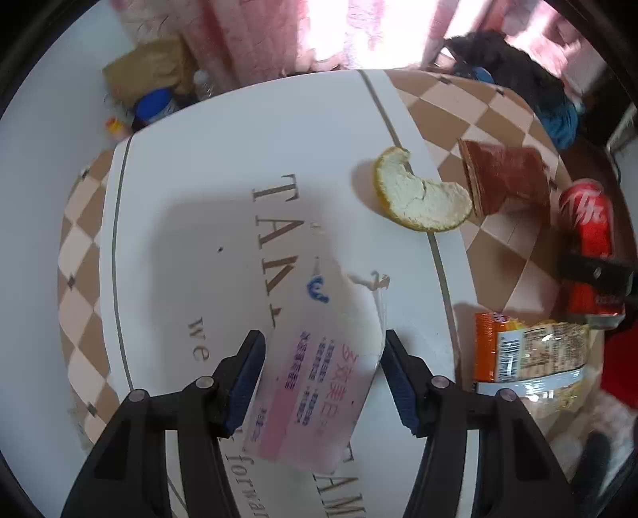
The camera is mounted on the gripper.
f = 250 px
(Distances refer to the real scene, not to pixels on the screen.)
pixel (250,165) ↔ pixel (418,362) distance: 14 centimeters.
true distance pixel (292,78) to pixel (412,259): 17 centimeters.
camera-to-pixel (412,259) distance: 13 centimeters.
3D dist pixel (329,373) to pixel (131,231): 16 centimeters.
pixel (250,165) range from camera: 14 centimeters.
pixel (131,231) camera distance: 13 centimeters.
